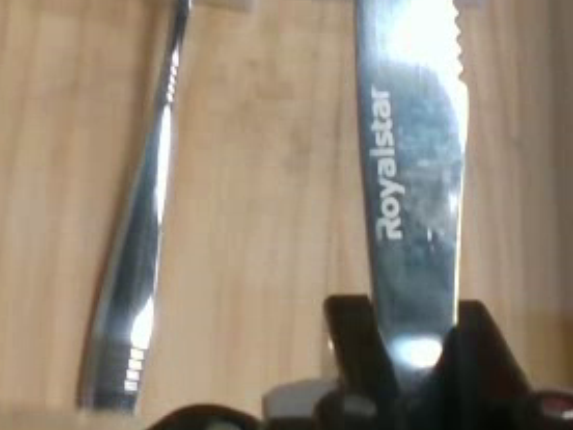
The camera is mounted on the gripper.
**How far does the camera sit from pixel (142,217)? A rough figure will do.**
43 centimeters

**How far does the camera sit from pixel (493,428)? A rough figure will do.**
15 centimeters

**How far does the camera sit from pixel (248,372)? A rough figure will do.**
42 centimeters

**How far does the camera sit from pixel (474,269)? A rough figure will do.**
45 centimeters

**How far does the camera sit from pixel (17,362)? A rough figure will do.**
41 centimeters

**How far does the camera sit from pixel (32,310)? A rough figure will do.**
41 centimeters

